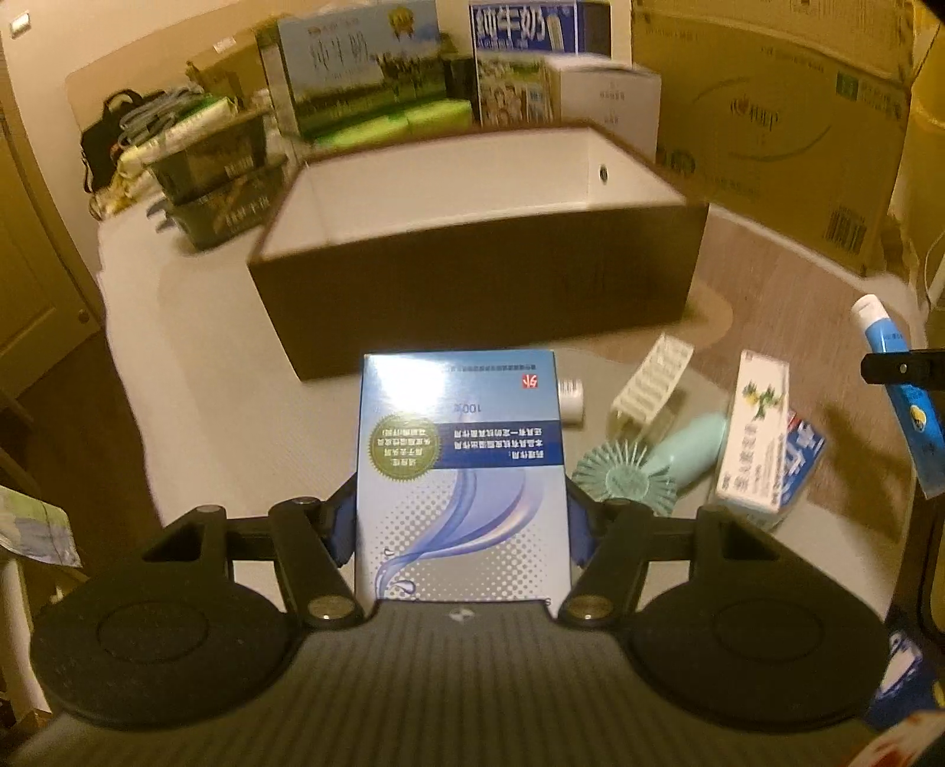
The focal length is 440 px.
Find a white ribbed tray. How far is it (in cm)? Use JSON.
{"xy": [653, 381], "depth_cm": 26.9}
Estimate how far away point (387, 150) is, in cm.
44.9
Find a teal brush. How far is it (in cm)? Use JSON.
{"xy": [656, 466], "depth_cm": 23.6}
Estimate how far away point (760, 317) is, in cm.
36.2
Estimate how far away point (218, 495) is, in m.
0.28
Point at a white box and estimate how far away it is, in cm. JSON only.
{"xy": [609, 101], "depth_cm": 44.3}
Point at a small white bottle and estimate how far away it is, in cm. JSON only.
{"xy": [572, 400], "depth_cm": 28.6}
